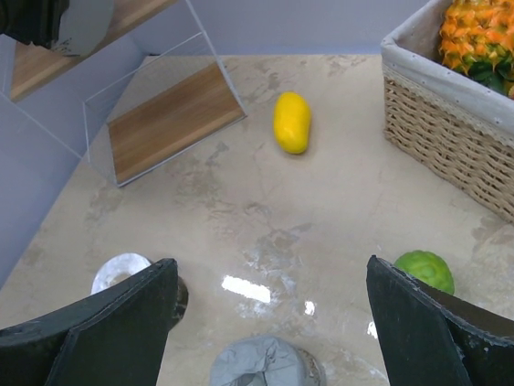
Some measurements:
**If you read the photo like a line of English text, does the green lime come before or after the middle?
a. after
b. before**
a

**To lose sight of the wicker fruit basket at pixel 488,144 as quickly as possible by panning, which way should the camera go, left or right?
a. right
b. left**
b

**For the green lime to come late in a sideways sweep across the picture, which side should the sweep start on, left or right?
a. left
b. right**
a

